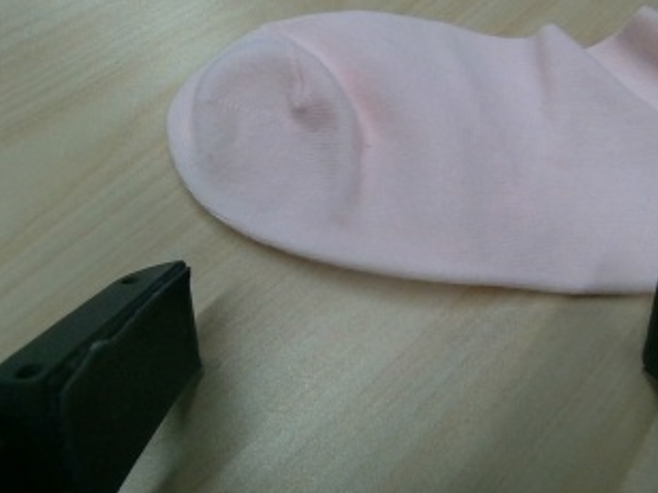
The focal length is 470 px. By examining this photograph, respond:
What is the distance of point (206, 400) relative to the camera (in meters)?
0.097

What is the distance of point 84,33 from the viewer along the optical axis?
15.0 cm

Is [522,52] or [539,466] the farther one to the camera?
[522,52]

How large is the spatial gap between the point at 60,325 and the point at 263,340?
4.3 centimetres

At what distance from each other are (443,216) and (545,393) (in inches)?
1.78

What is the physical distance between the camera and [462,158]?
11.6cm

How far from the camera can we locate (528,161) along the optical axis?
115 mm

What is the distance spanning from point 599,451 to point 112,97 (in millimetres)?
150

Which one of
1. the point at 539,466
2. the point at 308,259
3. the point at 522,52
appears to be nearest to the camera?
the point at 539,466

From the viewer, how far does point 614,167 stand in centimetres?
11.2

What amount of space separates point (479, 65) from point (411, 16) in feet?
0.097

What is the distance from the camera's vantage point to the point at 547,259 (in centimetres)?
10.3

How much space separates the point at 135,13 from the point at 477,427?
15.6 centimetres

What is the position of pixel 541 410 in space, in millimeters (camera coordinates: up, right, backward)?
(-34, 44, -91)

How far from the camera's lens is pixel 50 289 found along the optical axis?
11.1 cm

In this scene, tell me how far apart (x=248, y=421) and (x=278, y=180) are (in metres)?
0.057

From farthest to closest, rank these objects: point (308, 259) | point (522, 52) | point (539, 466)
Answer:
1. point (522, 52)
2. point (308, 259)
3. point (539, 466)

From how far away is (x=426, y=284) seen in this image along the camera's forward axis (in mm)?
105

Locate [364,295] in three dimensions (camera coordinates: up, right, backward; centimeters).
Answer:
(-1.1, 0.8, -10.5)

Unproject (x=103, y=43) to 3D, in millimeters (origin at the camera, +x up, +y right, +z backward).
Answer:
(62, -68, -147)

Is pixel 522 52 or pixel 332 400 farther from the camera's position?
pixel 522 52

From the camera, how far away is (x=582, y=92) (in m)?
0.124

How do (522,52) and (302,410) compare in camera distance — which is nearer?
(302,410)
